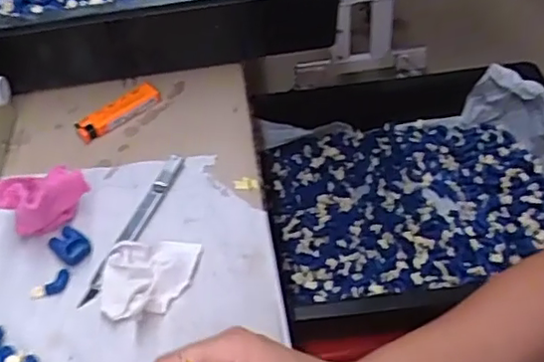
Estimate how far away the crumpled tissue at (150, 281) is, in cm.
42.0
